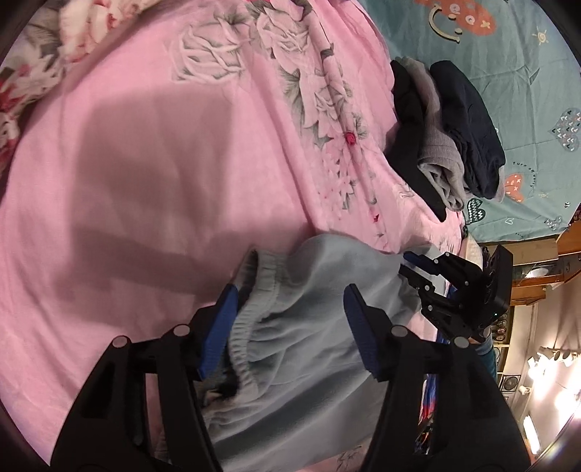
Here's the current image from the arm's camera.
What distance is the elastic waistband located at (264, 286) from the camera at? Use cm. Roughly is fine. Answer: Roughly 12 centimetres
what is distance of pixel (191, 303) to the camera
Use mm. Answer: Roughly 111 millimetres
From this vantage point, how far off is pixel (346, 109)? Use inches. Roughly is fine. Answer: Roughly 7 inches
